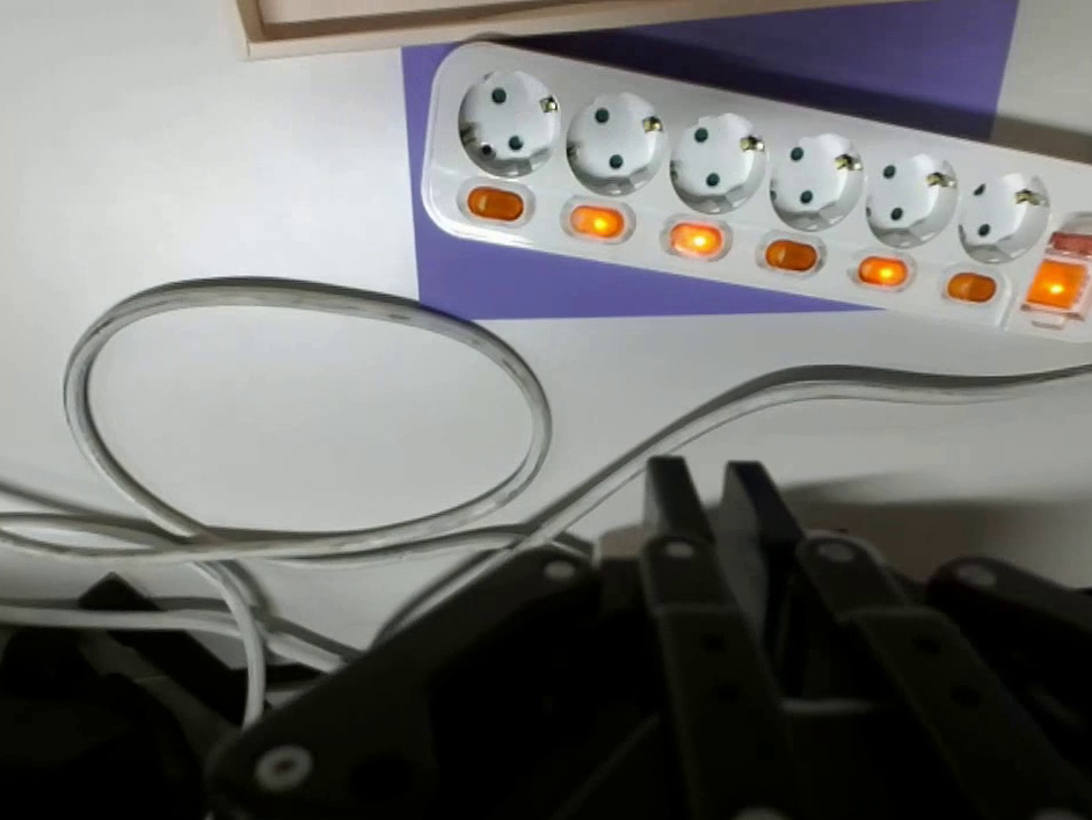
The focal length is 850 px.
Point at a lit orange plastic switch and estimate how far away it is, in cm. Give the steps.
Location: (697, 239)
Edge pixels: (669, 236), (725, 243)
Span in pixels = sqrt((725 - 669)**2 + (243 - 236)**2) = 56 px
Actual span ~ 2.4 cm
Depth = focal length * actual span / span in pixels = 850 * 2.4 / 56 = 36.4 cm
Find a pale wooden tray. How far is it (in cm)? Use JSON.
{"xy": [366, 38], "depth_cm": 32.6}
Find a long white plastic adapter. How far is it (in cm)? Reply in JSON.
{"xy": [795, 191], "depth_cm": 36.3}
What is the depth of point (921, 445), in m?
0.45
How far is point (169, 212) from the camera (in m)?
0.37
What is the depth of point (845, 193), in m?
0.36
